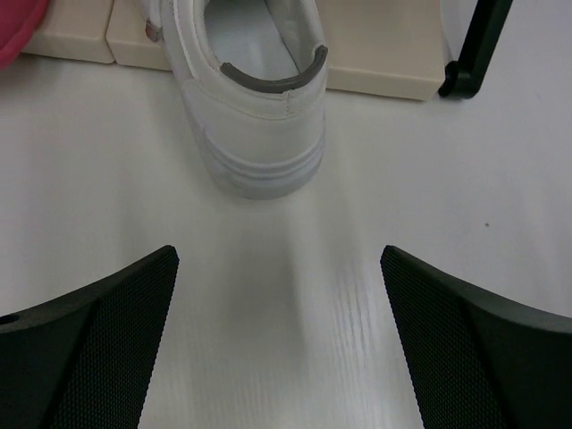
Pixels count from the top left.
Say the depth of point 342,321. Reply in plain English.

Point 342,321 appears at a camera distance of 220 mm.

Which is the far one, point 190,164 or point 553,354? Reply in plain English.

Between point 190,164 and point 553,354, the more distant from the lens is point 190,164.

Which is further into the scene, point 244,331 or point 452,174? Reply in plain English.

Between point 244,331 and point 452,174, the one lying at greater depth is point 452,174.

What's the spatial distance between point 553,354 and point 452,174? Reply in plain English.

The estimated distance from point 452,174 to point 553,354 is 215 mm.

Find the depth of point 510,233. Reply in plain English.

Point 510,233 has a depth from the camera of 248 mm.

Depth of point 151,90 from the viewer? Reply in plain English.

The depth of point 151,90 is 243 mm.

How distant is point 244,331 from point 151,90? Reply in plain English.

The Euclidean distance from point 151,90 to point 244,331 measures 174 mm.

